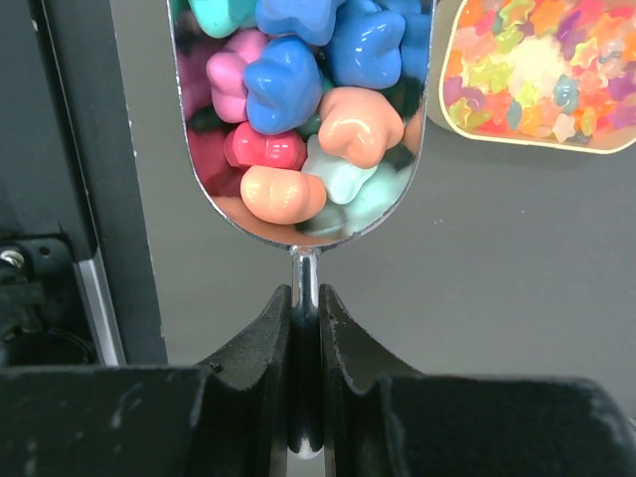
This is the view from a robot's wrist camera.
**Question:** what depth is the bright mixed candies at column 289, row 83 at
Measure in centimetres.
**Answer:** I'd estimate 9.7 centimetres.

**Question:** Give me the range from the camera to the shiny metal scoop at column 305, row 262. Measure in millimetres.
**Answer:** About 110 millimetres from the camera.

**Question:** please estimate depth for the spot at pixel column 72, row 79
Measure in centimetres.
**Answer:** Its depth is about 24.2 centimetres.

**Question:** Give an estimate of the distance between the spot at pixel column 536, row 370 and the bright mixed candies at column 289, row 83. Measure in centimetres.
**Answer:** Best guess: 50.1 centimetres.

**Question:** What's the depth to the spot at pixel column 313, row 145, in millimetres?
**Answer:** Roughly 112 millimetres.

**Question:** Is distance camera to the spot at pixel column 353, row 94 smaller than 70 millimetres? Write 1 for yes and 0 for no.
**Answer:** 0

